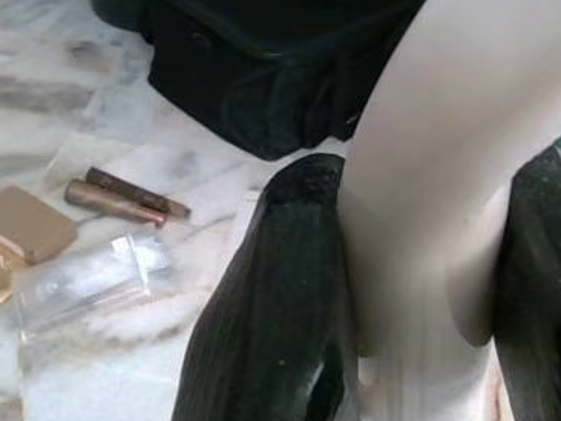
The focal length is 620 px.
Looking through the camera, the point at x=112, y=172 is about 1029 mm away.
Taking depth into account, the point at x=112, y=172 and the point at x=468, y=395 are 988 mm apart.
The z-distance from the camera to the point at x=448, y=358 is 81 mm.
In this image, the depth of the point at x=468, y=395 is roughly 92 mm.
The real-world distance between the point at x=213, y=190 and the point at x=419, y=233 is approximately 976 mm.
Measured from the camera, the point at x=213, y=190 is 1033 mm away.
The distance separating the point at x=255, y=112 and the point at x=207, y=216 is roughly 190 mm.
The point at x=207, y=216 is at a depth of 994 mm.
